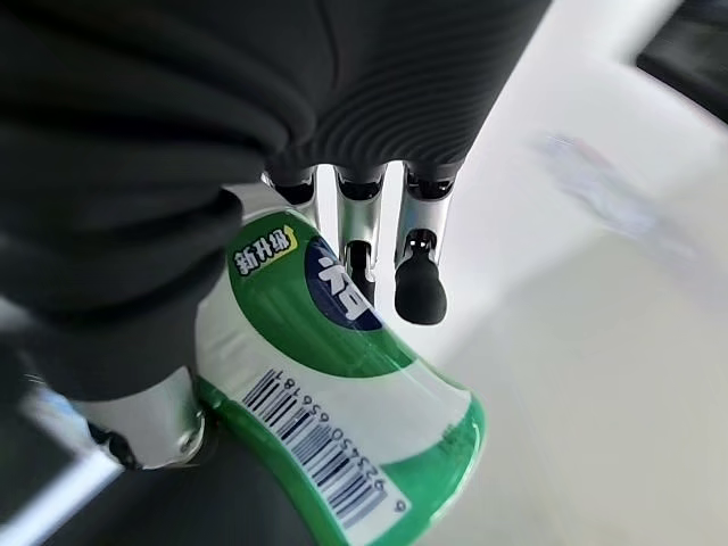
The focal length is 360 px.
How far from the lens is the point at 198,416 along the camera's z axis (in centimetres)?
7.8

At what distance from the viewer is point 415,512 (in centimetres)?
7.4

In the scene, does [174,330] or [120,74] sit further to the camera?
[174,330]

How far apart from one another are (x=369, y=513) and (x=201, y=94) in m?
0.076

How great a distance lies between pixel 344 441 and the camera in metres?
0.074

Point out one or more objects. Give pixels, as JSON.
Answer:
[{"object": "can", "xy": [342, 388]}]

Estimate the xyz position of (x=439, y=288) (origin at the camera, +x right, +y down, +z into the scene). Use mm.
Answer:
(34, -1, 131)

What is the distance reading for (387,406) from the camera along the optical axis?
3.06 inches

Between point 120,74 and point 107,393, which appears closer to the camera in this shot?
point 120,74

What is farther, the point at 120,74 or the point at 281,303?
the point at 281,303

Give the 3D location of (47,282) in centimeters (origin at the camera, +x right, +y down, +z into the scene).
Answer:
(-4.3, -0.1, 5.2)

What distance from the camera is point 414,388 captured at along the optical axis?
0.266ft

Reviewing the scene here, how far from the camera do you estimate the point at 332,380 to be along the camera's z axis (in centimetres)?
7.7

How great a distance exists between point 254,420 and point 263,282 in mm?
30

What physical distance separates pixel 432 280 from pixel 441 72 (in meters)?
0.081

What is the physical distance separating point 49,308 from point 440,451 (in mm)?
77

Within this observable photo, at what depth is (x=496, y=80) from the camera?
6.1 centimetres

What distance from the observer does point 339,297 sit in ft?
0.272
